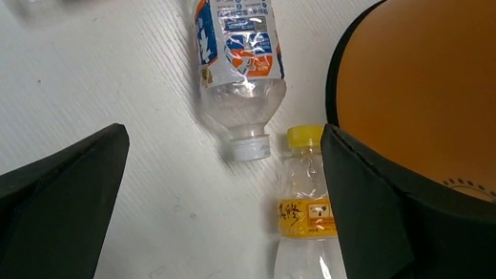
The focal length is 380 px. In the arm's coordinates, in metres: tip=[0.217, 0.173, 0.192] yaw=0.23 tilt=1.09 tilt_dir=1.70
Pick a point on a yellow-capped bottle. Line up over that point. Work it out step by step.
Yellow-capped bottle: pixel (310, 277)
Spot straight below the gripper: (193, 149)
Offset right in the picture ≈ 0.104 m
Offset up in the picture ≈ -0.110 m
Picture right, in the arm's axes = (cos(yaw), sin(yaw)) = (cos(0.23), sin(0.23)) = (0.974, 0.228)
Picture up, in the arm's axes = (-sin(yaw), cos(yaw)) = (-0.228, 0.974)
Move = offset right × picture right + offset up × picture up = 0.104 × (0.974, 0.228) + (-0.110) × (-0.228, 0.974) = (0.126, -0.083) m
Target = tip + move = (0.217, 0.173) + (0.126, -0.083) = (0.343, 0.090) m
Distance to move = √(0.126² + (-0.083)²) = 0.151 m
Already lined up (within 0.02 m)? 0.151 ≥ 0.02, so no
